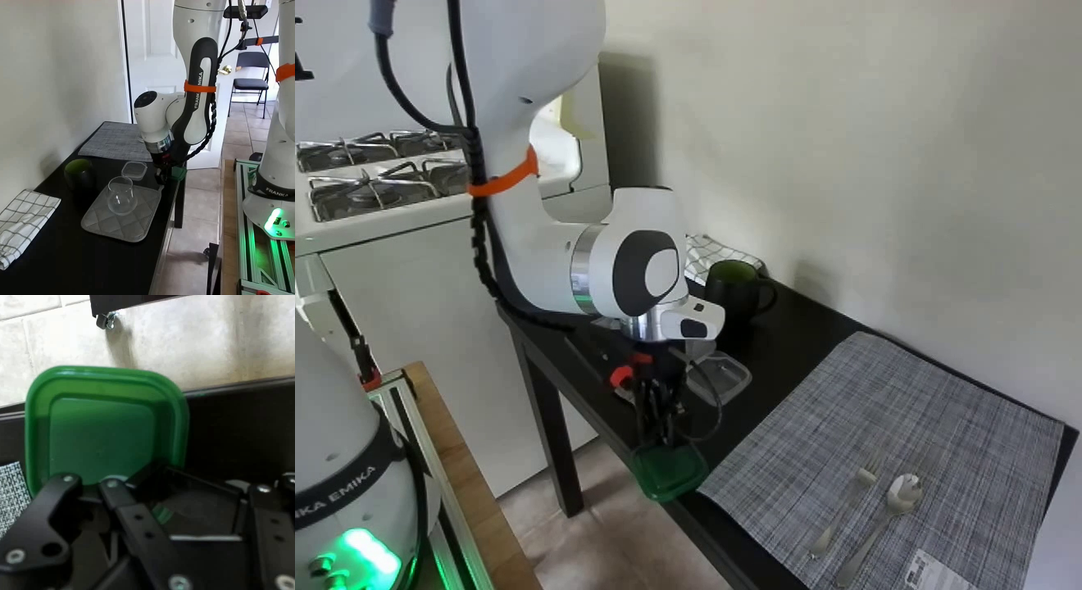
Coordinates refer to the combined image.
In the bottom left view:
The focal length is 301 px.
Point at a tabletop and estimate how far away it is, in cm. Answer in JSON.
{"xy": [274, 422], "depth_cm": 14.2}
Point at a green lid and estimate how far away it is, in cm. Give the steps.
Location: (102, 434)
Edge pixels: (25, 435), (187, 403)
Apparent span = sqrt((187 - 25)**2 + (435 - 403)**2) = 165 px
Physical span ~ 8.5 cm
Distance = focal length * physical span / apparent span = 301 * 8.5 / 165 = 15.5 cm
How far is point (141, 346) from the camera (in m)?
0.846
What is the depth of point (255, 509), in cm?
10.8
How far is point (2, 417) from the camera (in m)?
0.176
